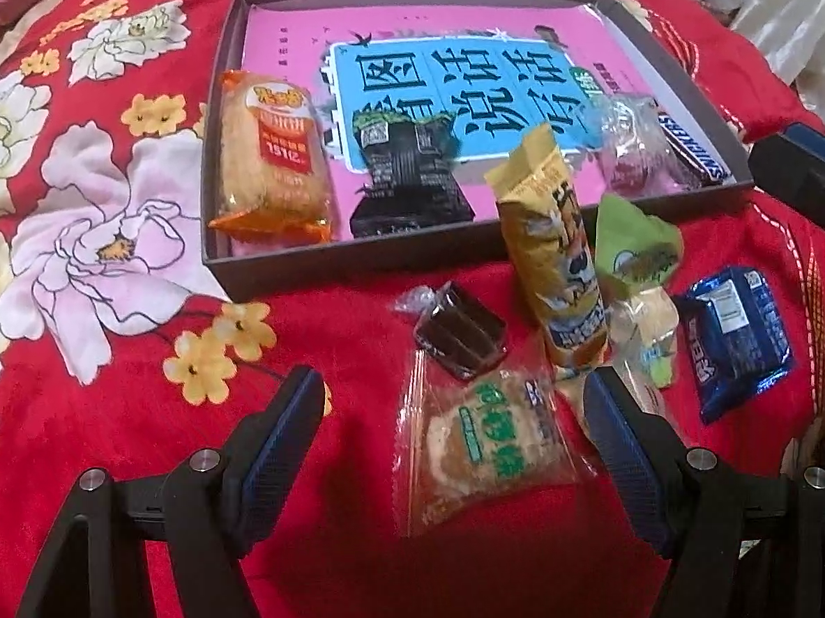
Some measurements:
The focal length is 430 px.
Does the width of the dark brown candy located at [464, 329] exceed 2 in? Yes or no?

No

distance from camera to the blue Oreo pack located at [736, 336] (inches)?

~6.9 in

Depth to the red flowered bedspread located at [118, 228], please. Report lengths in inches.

~6.7 in

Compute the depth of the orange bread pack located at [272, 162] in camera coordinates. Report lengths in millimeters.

~158 mm

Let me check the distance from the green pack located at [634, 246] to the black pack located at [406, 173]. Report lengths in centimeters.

~10.0 cm

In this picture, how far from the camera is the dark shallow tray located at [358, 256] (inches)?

~6.1 in

